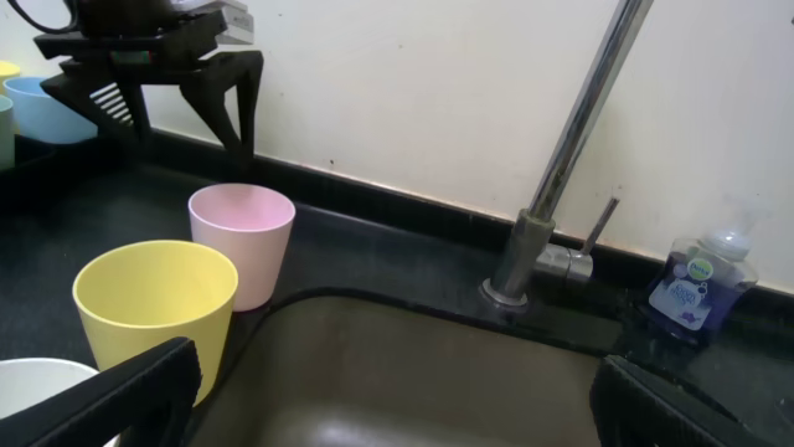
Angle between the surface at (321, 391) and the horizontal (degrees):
2
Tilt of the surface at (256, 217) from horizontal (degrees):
71
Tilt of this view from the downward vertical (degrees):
62
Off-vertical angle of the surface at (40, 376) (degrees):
37
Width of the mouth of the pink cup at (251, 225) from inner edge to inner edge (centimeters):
7
